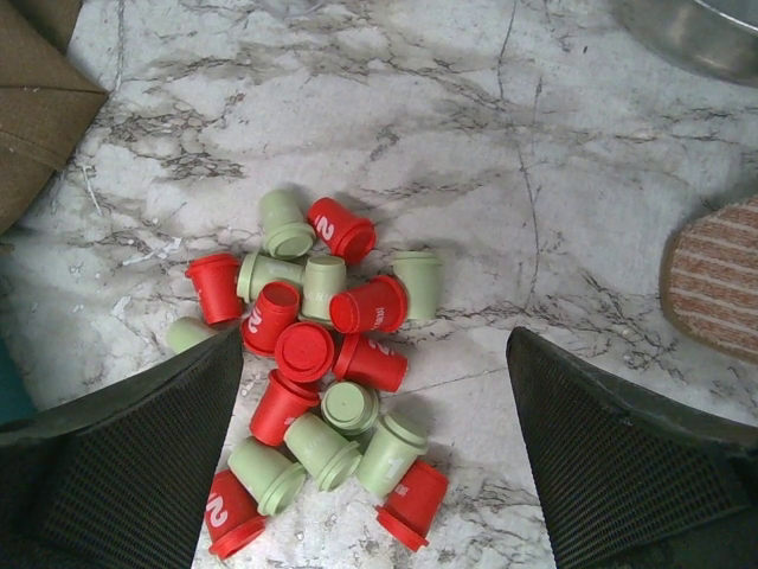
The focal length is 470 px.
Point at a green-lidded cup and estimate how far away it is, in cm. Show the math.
Position in the image: (272, 479)
Endpoints: (229, 459), (294, 496)
Size in the image = √((294 - 229)² + (496 - 459)²) = 75 px
True size ≈ 4.6 cm
Depth = focal length × true size / size in the image = 470 × 4.6 / 75 = 28.8 cm
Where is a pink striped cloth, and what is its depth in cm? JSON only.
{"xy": [708, 275], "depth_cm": 29.6}
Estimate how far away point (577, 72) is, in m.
0.356
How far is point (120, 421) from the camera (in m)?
0.079
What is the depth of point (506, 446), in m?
0.299
